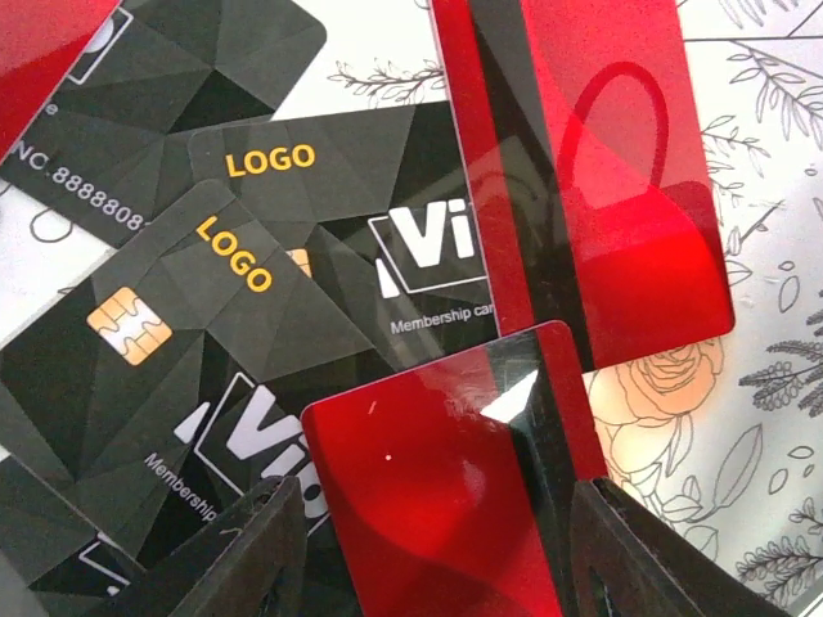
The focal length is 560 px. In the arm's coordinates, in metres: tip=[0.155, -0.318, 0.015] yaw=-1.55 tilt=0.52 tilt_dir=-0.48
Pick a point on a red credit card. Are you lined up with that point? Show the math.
Red credit card: at (566, 70)
Where the gripper would land: (431, 494)
Offset right in the image: about 0.031 m
Offset up in the image: about 0.082 m
Image right, in the arm's axes = (cos(yaw), sin(yaw)) = (cos(-1.55), sin(-1.55)) = (0.021, -1.000)
Image up, in the arm's axes = (-sin(yaw), cos(yaw)) = (1.000, 0.021)
Move = offset right * image right + offset up * image up = 0.031 * (0.021, -1.000) + 0.082 * (1.000, 0.021) = (0.083, -0.029) m
New position = tip + move = (0.155, -0.318) + (0.083, -0.029) = (0.238, -0.347) m
Length of the move = sqrt(0.083^2 + (-0.029)^2) = 0.088 m
Lined up (within 0.02 m)? 0.088 >= 0.02, so no
